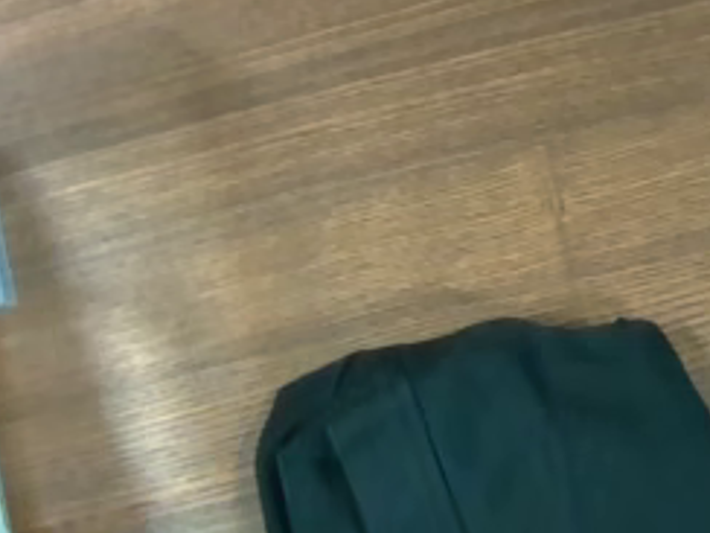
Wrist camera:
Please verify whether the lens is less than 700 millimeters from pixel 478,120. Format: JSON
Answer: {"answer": true}
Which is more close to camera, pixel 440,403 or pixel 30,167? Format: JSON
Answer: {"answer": "pixel 440,403"}
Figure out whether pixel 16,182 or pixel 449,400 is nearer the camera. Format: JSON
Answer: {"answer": "pixel 449,400"}
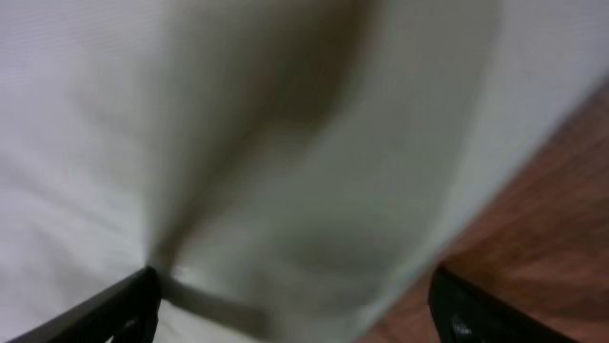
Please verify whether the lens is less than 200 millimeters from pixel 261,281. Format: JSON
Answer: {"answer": true}
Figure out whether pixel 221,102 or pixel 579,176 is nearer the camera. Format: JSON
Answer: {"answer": "pixel 579,176"}
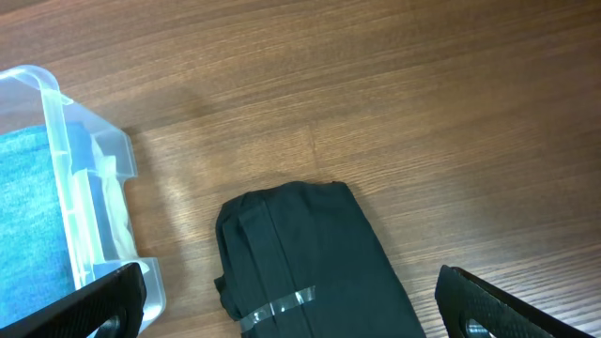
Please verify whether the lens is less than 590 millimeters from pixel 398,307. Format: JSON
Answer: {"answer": true}
